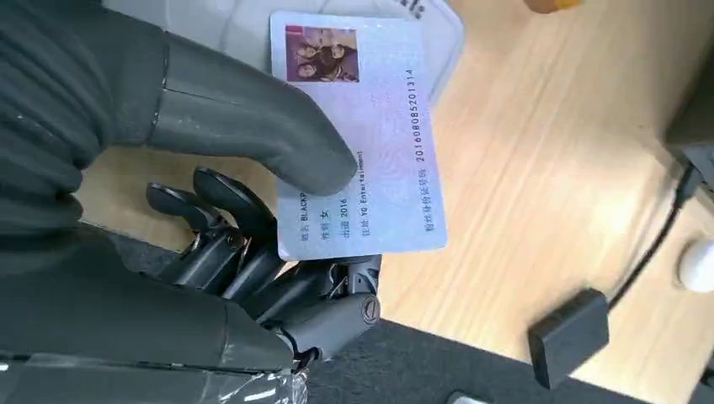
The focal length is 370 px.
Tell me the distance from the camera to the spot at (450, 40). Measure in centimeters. Its depth is about 18cm.
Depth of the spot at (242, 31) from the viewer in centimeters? The depth is 14cm.
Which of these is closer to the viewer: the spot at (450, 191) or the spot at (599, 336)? Looks like the spot at (450, 191).
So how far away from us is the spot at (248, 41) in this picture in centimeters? Maybe 14cm.
